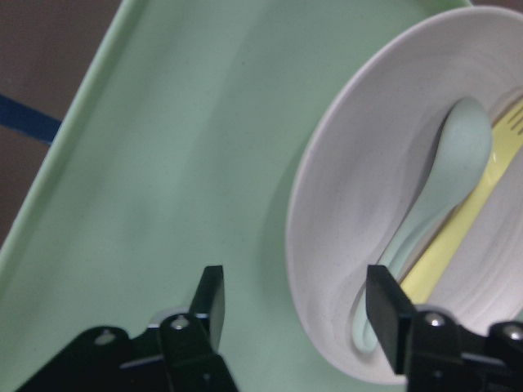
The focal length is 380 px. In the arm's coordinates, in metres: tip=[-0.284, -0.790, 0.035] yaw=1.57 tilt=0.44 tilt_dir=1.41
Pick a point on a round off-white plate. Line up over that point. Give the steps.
Round off-white plate: pixel (368, 158)
Where the gripper would land: (267, 259)
Error right in the picture ~ 0.054 m
Error up in the picture ~ 0.045 m
Picture right, in the arm's axes = (cos(yaw), sin(yaw)) = (cos(1.57), sin(1.57)) = (0.001, 1.000)
Picture up, in the arm's axes = (-sin(yaw), cos(yaw)) = (-1.000, 0.001)
Move = error right * picture right + error up * picture up = 0.054 * (0.001, 1.000) + 0.045 * (-1.000, 0.001) = (-0.045, 0.054) m
Target = tip + move = (-0.284, -0.790) + (-0.045, 0.054) = (-0.329, -0.736) m
Distance to move = sqrt((-0.045)**2 + 0.054**2) = 0.070 m
Lined up before the move (within 0.02 m)? 0.070 >= 0.02, so no
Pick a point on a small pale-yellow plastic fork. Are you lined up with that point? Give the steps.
Small pale-yellow plastic fork: pixel (423, 275)
Where the gripper would land: (267, 259)
Error right in the picture ~ 0.092 m
Error up in the picture ~ -0.025 m
Picture right, in the arm's axes = (cos(yaw), sin(yaw)) = (cos(1.57), sin(1.57)) = (0.001, 1.000)
Picture up, in the arm's axes = (-sin(yaw), cos(yaw)) = (-1.000, 0.001)
Move = error right * picture right + error up * picture up = 0.092 * (0.001, 1.000) + (-0.025) * (-1.000, 0.001) = (0.025, 0.092) m
Target = tip + move = (-0.284, -0.790) + (0.025, 0.092) = (-0.259, -0.698) m
Distance to move = sqrt(0.025**2 + 0.092**2) = 0.095 m
Lined up (within 0.02 m)? 0.095 >= 0.02, so no
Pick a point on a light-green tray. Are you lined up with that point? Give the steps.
Light-green tray: pixel (164, 181)
Where the gripper would land: (267, 259)
Error right in the picture ~ -0.045 m
Error up in the picture ~ 0.043 m
Picture right, in the arm's axes = (cos(yaw), sin(yaw)) = (cos(1.57), sin(1.57)) = (0.001, 1.000)
Picture up, in the arm's axes = (-sin(yaw), cos(yaw)) = (-1.000, 0.001)
Move = error right * picture right + error up * picture up = -0.045 * (0.001, 1.000) + 0.043 * (-1.000, 0.001) = (-0.043, -0.045) m
Target = tip + move = (-0.284, -0.790) + (-0.043, -0.045) = (-0.327, -0.835) m
Distance to move = sqrt((-0.043)**2 + (-0.045)**2) = 0.062 m
Lined up (within 0.02 m)? 0.062 >= 0.02, so no
